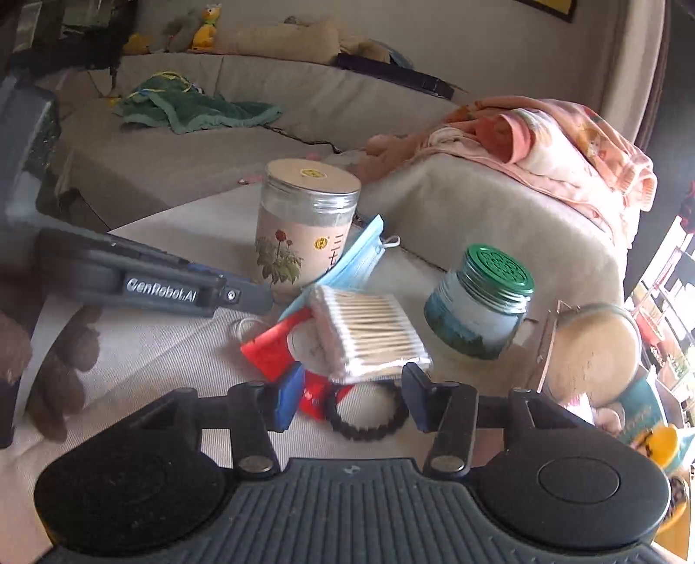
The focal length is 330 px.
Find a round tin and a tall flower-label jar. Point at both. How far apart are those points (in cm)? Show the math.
Round tin: at (591, 347), depth ~ 20.5 cm
Tall flower-label jar: at (304, 226), depth ~ 21.6 cm
Gap across the image ~ 24.1 cm
Depth gap = 21.6 - 20.5 = 1.1 cm
Total distance = sqrt(gap across the image**2 + depth gap**2) = sqrt(24.1**2 + 1.1**2) = 24.1 cm
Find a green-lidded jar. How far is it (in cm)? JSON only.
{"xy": [478, 300], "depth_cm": 23.0}
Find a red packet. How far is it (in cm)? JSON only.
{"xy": [272, 347], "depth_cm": 20.7}
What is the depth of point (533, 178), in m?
0.298
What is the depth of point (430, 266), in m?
0.361
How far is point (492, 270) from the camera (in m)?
0.225
